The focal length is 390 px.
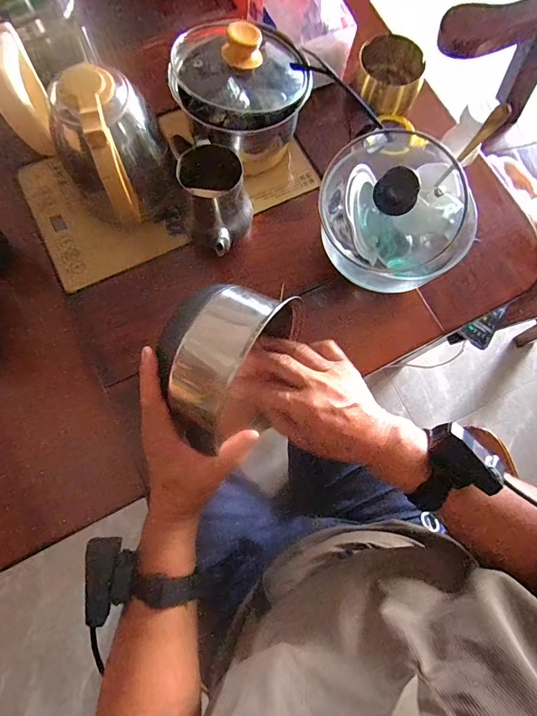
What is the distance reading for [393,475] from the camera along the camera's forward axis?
39.1 cm

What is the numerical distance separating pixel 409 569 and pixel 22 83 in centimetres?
62.2

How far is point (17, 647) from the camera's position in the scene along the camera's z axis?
0.928 metres

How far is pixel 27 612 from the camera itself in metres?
0.952

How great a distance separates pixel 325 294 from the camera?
542 mm

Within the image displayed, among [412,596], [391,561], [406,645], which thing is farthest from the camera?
[391,561]

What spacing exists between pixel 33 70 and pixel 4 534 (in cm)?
49.8

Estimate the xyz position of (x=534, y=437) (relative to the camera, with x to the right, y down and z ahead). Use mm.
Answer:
(744, 223, 1097)

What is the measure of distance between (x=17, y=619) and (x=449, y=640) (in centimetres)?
106.7

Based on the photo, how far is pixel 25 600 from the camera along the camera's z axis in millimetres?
955

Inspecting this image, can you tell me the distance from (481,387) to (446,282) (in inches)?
29.53

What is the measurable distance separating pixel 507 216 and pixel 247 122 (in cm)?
36.0

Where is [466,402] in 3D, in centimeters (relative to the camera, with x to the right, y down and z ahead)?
(56.5, 12.7, 111.9)

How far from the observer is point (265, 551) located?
563 mm

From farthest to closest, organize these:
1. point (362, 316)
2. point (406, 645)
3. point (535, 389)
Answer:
point (535, 389)
point (362, 316)
point (406, 645)

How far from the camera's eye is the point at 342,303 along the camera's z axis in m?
0.538

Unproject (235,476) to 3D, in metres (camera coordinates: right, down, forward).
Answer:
(-0.056, 0.200, 0.666)

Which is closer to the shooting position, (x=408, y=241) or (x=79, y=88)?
(x=79, y=88)

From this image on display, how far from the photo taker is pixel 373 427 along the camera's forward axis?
39.3 cm

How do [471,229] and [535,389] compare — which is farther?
[535,389]

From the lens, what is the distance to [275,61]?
1.524 feet

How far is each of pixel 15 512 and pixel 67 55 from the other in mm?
513

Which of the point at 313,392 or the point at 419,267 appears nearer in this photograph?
the point at 313,392
